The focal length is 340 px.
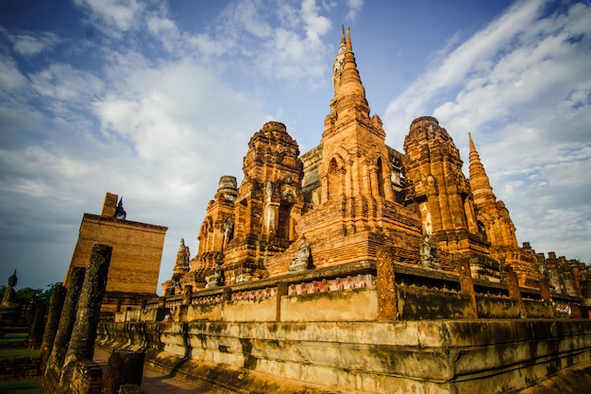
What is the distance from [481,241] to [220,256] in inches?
555

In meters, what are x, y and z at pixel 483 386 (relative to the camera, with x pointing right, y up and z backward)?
(2.14, -2.15, -3.81)

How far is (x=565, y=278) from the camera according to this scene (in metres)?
22.4

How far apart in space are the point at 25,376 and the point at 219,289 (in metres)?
5.92

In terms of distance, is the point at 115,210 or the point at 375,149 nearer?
the point at 375,149

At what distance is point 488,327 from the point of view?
13.1ft

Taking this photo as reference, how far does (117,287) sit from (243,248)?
22567 mm

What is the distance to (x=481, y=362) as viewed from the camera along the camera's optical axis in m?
3.80

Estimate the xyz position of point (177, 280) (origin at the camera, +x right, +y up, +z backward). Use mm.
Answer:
(-8157, -5766, -23266)

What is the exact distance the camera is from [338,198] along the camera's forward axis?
12227mm

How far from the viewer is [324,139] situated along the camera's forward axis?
14.0 metres

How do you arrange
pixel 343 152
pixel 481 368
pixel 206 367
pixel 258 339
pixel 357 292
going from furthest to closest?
pixel 343 152
pixel 206 367
pixel 258 339
pixel 357 292
pixel 481 368

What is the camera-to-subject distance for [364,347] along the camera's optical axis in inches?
171

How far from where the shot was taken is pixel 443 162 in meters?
16.6

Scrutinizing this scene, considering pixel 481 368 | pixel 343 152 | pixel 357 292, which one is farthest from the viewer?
pixel 343 152

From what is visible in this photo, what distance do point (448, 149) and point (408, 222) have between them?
7259mm

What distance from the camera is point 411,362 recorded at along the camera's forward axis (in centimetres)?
381

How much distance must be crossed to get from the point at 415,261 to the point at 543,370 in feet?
17.4

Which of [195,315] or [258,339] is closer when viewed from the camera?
[258,339]

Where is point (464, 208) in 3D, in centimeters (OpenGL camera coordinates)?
(808, -54, -1599)

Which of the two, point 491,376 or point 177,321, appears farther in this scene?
point 177,321

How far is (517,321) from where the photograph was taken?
4.56 metres

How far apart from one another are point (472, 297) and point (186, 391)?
5.43 meters
